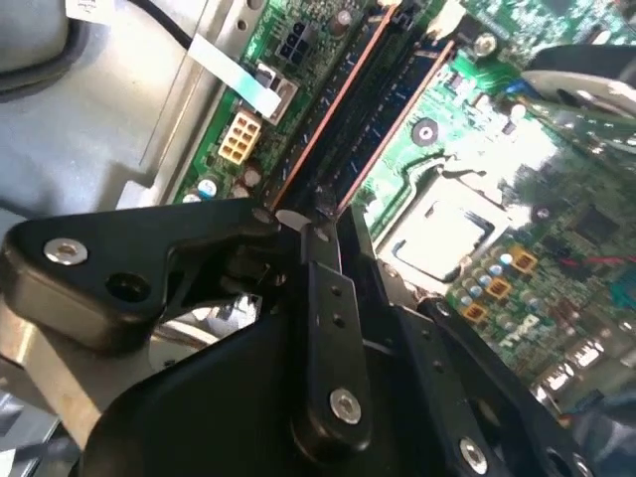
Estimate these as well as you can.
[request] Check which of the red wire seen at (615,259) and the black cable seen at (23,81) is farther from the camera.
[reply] red wire
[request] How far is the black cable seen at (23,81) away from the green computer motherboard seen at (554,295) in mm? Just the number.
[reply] 273
